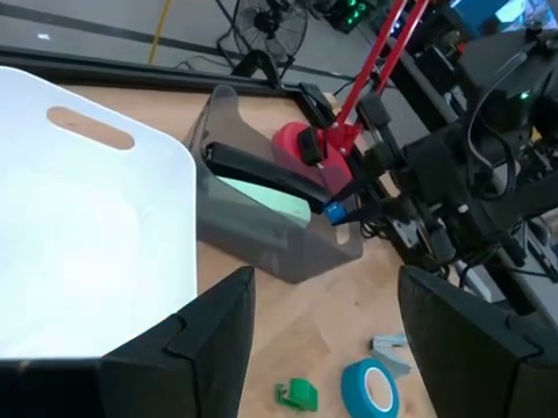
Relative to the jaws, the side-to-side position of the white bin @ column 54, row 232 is 18 cm to the left.
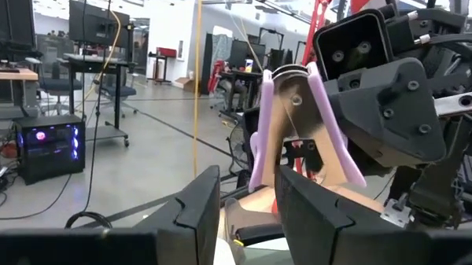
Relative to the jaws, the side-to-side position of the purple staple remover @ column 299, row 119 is 2 cm to the right.
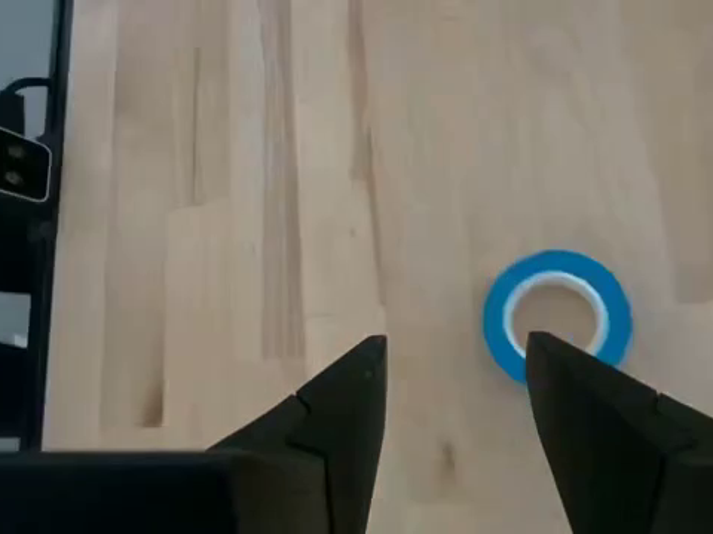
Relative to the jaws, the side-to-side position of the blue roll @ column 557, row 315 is 6 cm to the right.
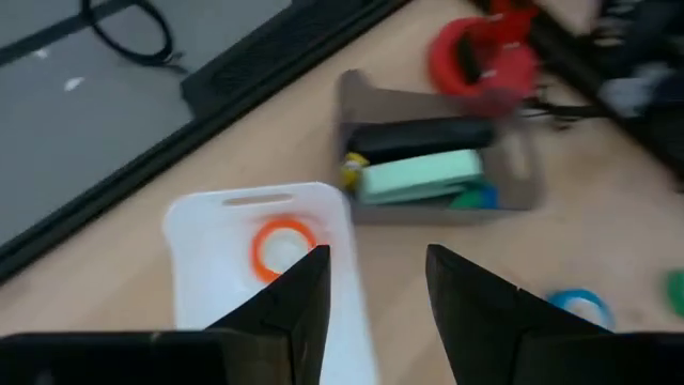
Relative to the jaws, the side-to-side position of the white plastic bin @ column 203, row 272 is 13 cm to the left.
